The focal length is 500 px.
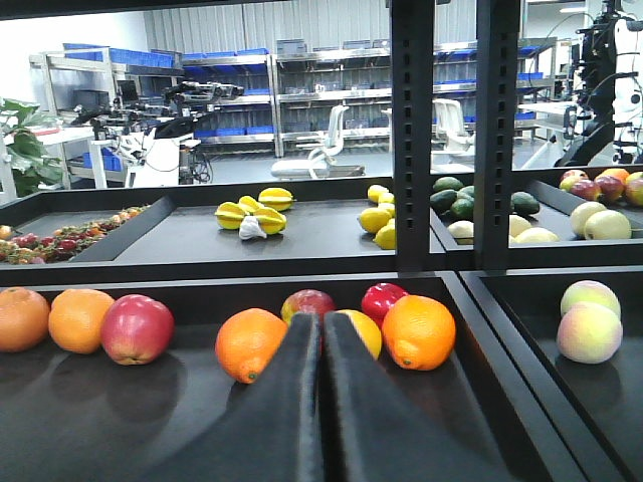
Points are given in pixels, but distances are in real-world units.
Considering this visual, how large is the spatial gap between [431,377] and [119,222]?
1042 millimetres

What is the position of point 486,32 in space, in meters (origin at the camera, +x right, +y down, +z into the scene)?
(0.239, -0.274, 0.709)

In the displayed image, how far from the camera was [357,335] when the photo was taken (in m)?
0.102

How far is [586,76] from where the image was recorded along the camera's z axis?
2.395m

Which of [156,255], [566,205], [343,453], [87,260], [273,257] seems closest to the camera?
[343,453]

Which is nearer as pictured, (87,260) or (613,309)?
(613,309)

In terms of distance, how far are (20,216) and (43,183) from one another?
3.611 feet

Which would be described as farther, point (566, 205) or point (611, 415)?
point (566, 205)

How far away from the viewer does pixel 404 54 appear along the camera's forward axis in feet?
2.341

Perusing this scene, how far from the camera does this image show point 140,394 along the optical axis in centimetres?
63.6

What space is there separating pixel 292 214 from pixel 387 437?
54.34 inches

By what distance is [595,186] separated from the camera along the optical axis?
1308 mm

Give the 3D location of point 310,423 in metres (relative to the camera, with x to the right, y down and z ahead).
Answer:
(-0.001, 0.030, 0.075)

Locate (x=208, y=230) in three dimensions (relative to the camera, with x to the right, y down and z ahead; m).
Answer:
(-0.295, 0.013, 1.333)

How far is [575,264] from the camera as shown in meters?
0.866

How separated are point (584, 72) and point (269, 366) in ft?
9.040

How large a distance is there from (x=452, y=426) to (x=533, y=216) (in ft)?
2.931

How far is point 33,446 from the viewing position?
0.549 metres

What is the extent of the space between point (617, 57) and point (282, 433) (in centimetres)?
259.4

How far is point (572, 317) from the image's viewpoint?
2.077 ft

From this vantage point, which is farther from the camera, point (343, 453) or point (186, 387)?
point (186, 387)

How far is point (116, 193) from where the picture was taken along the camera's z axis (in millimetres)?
1591

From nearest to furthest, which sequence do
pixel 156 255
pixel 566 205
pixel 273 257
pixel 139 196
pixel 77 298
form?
pixel 77 298
pixel 273 257
pixel 156 255
pixel 566 205
pixel 139 196
